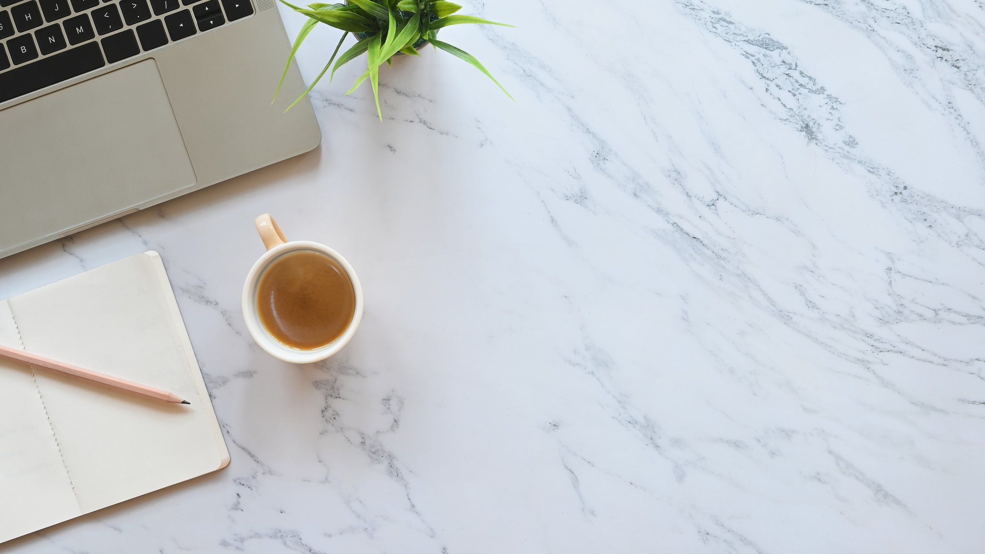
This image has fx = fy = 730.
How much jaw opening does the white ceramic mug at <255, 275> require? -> 6.8 centimeters
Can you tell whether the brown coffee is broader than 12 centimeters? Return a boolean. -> false
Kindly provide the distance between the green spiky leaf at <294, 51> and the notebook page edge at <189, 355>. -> 20.6 centimeters
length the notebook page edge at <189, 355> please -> 14.3 centimeters
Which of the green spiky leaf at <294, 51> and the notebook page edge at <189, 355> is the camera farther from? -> the notebook page edge
